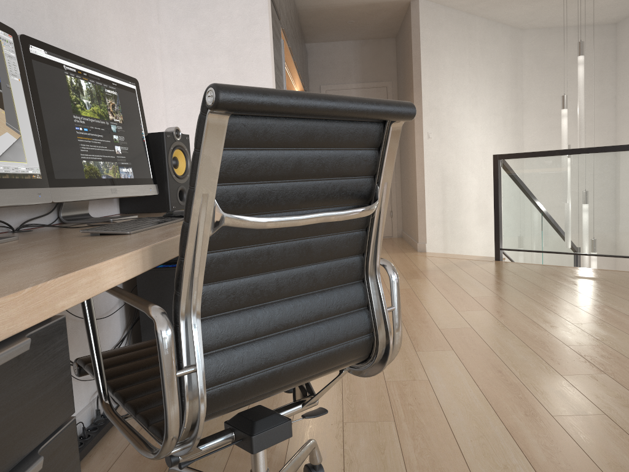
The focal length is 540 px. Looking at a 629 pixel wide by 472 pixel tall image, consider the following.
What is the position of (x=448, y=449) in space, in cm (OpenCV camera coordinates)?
(41, 66, 168)

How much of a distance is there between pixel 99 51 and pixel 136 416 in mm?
1682

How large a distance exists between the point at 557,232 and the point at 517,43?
139 inches

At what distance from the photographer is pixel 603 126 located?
732cm

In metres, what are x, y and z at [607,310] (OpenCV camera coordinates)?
(1.72, 0.44, 3.20)

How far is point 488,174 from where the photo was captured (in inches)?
268

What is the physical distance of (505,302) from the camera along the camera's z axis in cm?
354

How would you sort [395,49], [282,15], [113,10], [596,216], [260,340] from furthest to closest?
1. [395,49]
2. [596,216]
3. [282,15]
4. [113,10]
5. [260,340]

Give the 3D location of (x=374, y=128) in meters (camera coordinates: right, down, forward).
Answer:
(0.12, -0.21, 1.06)

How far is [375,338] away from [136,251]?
1.83 ft

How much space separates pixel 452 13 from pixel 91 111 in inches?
211

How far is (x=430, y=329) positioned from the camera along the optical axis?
300 centimetres

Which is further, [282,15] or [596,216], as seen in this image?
[596,216]

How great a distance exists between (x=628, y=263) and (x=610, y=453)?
6435 mm

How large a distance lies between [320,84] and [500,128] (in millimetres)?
2449

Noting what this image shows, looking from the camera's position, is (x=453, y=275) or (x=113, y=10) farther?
(x=453, y=275)

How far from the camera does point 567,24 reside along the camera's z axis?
23.3ft

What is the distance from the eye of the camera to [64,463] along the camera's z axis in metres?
0.64

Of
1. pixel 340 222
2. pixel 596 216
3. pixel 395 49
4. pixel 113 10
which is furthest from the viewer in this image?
pixel 395 49

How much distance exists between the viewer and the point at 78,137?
1.68m

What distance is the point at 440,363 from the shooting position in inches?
96.6

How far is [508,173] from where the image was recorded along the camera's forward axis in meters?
5.03
